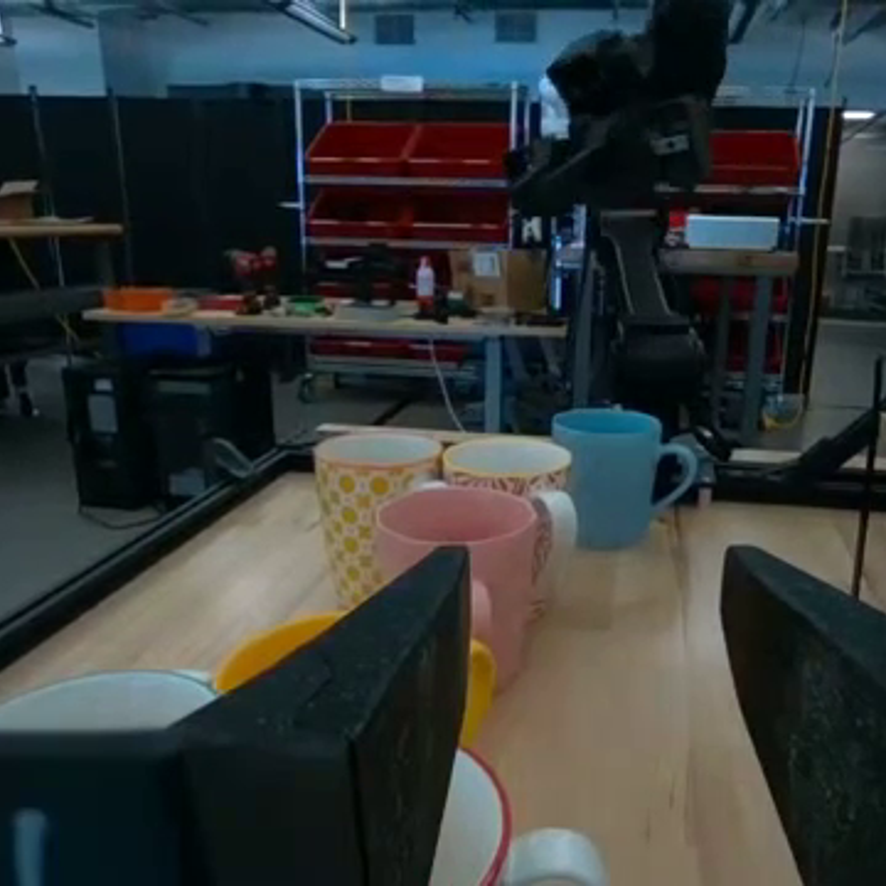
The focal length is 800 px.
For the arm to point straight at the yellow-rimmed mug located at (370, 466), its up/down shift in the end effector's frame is 4.9 in down.
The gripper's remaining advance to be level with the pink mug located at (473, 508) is 13.5 in.
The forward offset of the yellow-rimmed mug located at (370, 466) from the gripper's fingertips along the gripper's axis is 14.7 in.
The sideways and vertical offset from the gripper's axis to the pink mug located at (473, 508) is 2.0 in left and 5.5 in down.
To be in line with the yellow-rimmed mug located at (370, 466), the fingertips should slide 4.6 in left.
